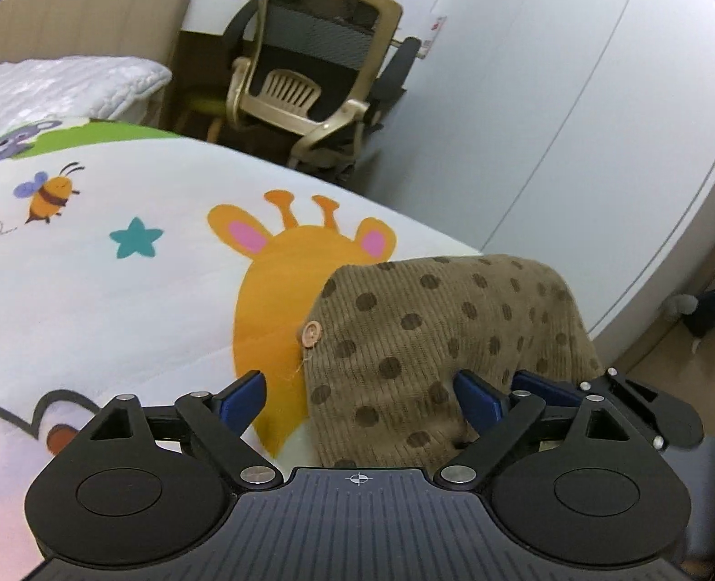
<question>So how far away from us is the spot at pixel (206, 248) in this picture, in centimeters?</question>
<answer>23.7</answer>
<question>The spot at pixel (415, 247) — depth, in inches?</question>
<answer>13.9</answer>
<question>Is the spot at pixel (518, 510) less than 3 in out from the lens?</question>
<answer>Yep.</answer>
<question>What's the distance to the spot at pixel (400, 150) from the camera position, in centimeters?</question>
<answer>123.2</answer>
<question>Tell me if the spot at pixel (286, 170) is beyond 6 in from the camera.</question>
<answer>Yep.</answer>
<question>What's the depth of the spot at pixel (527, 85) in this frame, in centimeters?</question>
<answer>70.1</answer>
